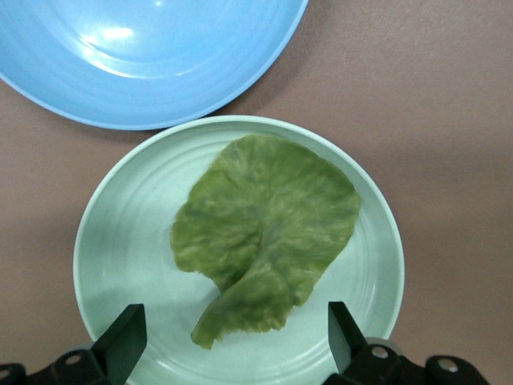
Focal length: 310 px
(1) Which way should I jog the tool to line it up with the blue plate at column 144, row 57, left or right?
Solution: Left.
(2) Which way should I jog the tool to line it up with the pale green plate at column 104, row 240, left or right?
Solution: Left.
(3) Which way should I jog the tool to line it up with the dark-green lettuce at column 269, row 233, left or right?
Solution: Right.
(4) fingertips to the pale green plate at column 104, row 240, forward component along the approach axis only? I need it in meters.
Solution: Something like 0.031 m.
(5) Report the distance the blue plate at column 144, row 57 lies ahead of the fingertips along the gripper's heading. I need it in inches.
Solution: 1.3 in more.
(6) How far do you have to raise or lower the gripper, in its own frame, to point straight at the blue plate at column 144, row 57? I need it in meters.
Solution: Go 0.137 m up.
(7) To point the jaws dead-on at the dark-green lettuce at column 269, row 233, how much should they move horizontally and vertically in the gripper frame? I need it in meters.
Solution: Go 0.018 m right and 0.031 m up.
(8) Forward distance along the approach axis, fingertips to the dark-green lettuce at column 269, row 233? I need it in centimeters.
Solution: Roughly 3.5 cm.
